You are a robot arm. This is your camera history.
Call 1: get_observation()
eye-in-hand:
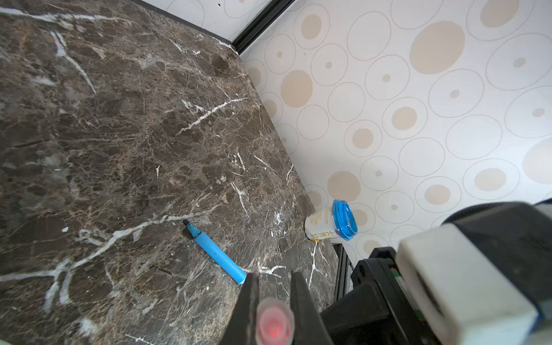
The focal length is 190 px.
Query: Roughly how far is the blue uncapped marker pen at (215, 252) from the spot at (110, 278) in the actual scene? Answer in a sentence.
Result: The 3D distance between the blue uncapped marker pen at (215, 252) and the spot at (110, 278) comes to 11.0 centimeters.
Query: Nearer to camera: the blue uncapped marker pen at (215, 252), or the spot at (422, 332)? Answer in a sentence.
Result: In the comparison between the blue uncapped marker pen at (215, 252) and the spot at (422, 332), the closer to the camera is the spot at (422, 332).
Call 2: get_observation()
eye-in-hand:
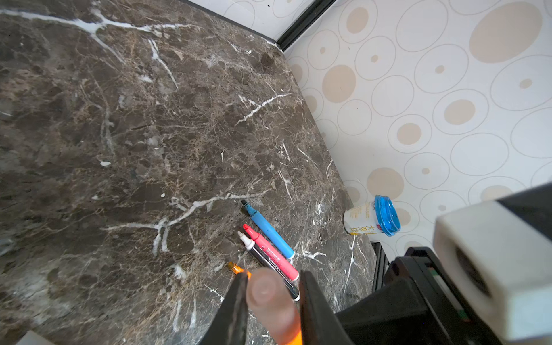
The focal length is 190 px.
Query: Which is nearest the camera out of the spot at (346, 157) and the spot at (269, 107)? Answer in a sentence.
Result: Checking the spot at (346, 157) against the spot at (269, 107), the one with less depth is the spot at (269, 107).
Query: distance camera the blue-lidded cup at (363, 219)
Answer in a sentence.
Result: Relative to the camera, the blue-lidded cup at (363, 219) sits at a depth of 47.8 centimeters.
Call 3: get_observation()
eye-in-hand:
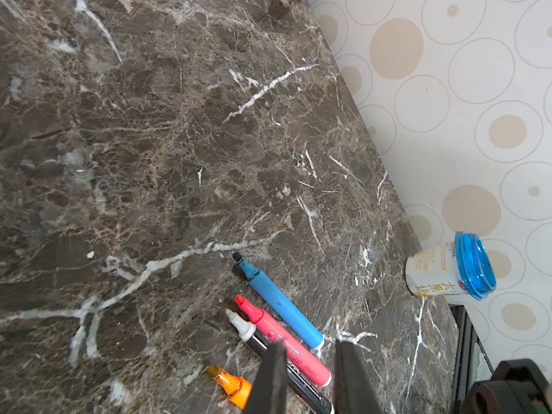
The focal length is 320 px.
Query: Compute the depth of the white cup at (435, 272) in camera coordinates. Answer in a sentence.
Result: From where the picture was taken, the white cup at (435, 272) is about 46.5 centimeters away.
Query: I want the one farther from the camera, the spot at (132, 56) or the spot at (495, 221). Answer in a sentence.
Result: Comparing the spot at (132, 56) with the spot at (495, 221), the object at greater depth is the spot at (495, 221).
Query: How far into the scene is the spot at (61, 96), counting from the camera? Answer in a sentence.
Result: The z-distance from the camera to the spot at (61, 96) is 22.5 centimeters.
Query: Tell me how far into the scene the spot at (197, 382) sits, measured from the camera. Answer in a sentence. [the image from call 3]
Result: The depth of the spot at (197, 382) is 23.4 centimeters.
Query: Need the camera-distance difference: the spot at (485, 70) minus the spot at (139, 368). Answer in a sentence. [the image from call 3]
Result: Relative to the spot at (139, 368), the spot at (485, 70) is further back by 29.2 centimeters.
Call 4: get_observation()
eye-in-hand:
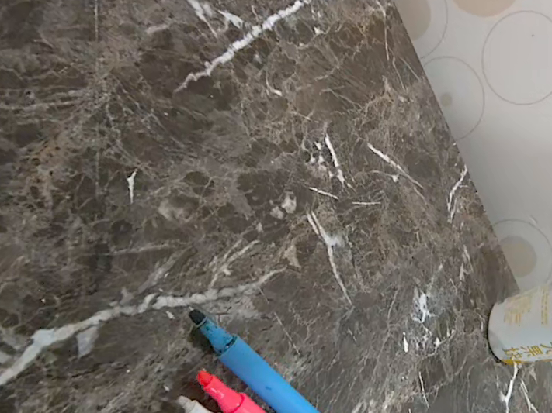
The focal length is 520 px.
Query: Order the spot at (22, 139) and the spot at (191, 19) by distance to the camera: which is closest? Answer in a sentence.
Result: From the camera's viewpoint, the closer of the spot at (22, 139) and the spot at (191, 19) is the spot at (22, 139).
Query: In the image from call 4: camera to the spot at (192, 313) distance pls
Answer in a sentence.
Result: Measured from the camera, the spot at (192, 313) is 29.1 centimeters away.
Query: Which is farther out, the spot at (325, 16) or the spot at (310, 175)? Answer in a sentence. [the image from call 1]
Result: Between the spot at (325, 16) and the spot at (310, 175), the more distant from the lens is the spot at (310, 175).
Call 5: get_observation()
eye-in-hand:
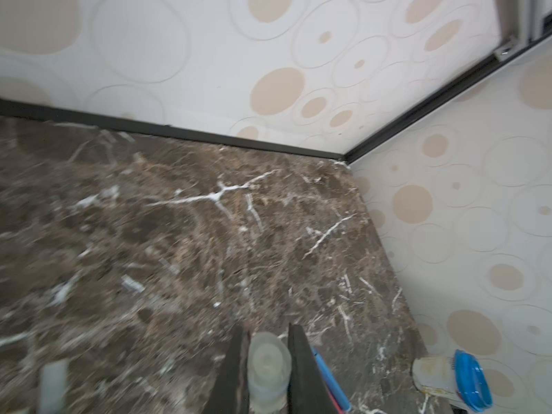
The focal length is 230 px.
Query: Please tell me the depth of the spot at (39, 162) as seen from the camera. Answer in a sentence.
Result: Measured from the camera, the spot at (39, 162) is 23.6 centimeters away.
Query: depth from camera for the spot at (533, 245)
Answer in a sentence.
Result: The camera depth at the spot at (533, 245) is 53.1 centimeters.
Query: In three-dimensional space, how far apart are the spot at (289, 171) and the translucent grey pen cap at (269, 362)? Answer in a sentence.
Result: The actual distance between the spot at (289, 171) and the translucent grey pen cap at (269, 362) is close to 46.5 centimeters.
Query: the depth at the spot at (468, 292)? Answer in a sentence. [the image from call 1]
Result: The range from the camera to the spot at (468, 292) is 6.2 centimeters.
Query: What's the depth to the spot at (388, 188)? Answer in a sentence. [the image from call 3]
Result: In camera coordinates, the spot at (388, 188) has a depth of 57.1 centimeters.
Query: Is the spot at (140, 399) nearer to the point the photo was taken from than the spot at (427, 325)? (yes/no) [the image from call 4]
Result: yes
